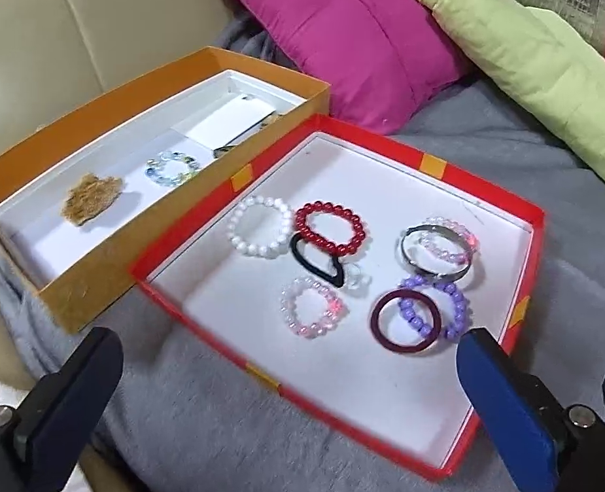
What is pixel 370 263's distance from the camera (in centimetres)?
31.6

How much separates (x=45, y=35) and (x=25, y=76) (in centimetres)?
5.7

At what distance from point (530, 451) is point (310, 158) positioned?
1.202 ft

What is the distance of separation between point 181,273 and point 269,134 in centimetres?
15.3

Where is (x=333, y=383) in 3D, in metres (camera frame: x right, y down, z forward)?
(0.020, 0.090, 0.251)

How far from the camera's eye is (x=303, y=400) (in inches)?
8.91

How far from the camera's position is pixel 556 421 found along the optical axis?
0.066 meters

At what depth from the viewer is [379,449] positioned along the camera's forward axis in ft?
0.708

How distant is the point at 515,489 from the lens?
19.7 cm

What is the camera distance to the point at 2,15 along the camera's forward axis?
32.4cm

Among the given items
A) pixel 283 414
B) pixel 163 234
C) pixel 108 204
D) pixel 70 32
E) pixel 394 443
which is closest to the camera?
pixel 394 443

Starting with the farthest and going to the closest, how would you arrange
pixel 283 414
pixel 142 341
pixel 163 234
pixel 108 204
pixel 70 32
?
pixel 70 32 → pixel 108 204 → pixel 163 234 → pixel 142 341 → pixel 283 414

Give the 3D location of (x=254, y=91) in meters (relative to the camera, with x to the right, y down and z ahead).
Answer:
(-0.057, -0.186, 0.456)

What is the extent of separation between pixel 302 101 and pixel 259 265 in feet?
0.684

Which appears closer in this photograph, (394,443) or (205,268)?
(394,443)

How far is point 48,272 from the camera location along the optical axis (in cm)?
29.2

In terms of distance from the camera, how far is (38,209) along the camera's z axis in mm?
320

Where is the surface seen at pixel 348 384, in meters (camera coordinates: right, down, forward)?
(0.031, 0.090, 0.250)

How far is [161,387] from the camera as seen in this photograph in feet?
0.856

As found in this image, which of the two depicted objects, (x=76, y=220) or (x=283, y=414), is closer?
(x=283, y=414)

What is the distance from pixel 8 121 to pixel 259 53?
0.350 m

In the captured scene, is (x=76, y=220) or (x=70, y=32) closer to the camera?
(x=76, y=220)

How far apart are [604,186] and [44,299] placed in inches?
24.62
